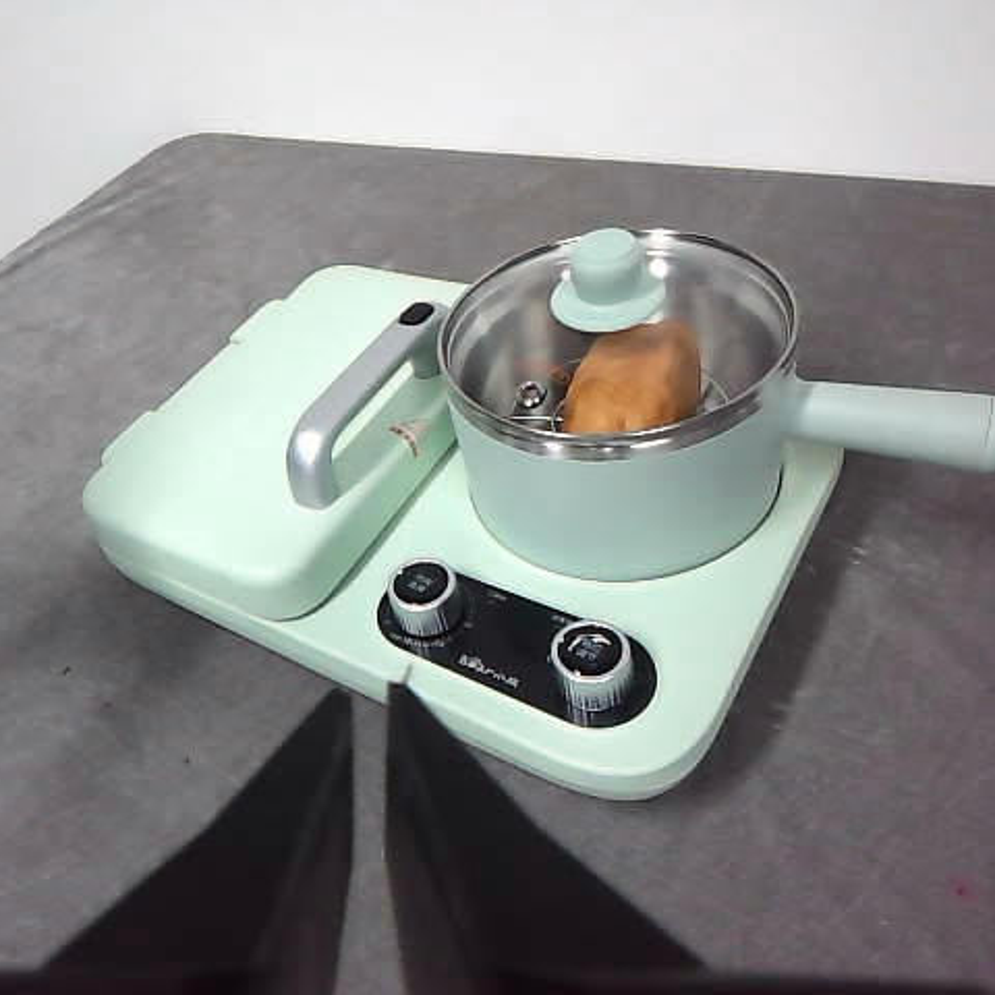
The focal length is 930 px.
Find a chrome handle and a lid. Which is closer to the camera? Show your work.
Chrome handle: pixel (345, 405), depth: about 46.6 cm
Lid: pixel (614, 311), depth: about 40.0 cm
Depths: 40.0 < 46.6
Closer: lid
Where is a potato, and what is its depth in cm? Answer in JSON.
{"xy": [635, 380], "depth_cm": 40.8}
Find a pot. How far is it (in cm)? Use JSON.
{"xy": [631, 486], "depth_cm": 38.9}
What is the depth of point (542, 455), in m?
0.393
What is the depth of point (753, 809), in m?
0.402
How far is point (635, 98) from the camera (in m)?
0.782
